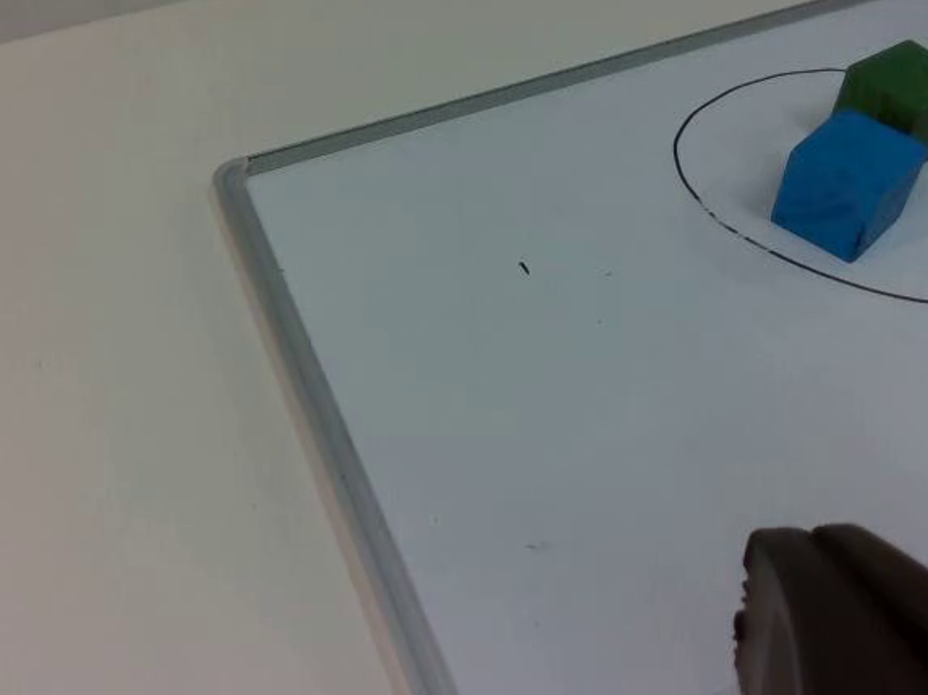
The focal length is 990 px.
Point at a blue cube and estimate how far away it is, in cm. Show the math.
Pixel: (847, 180)
Edges: (815, 243), (876, 122)
Apparent size = sqrt((876 - 815)^2 + (243 - 122)^2) = 136 px
Real size ≈ 6.7 cm
Distance from the camera = focal length * real size / apparent size = 990 * 6.7 / 136 = 48.8 cm
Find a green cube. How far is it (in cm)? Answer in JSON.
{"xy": [888, 86], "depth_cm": 53.8}
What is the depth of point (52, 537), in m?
0.431
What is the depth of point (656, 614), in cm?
39.8
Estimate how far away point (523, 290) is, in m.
0.517
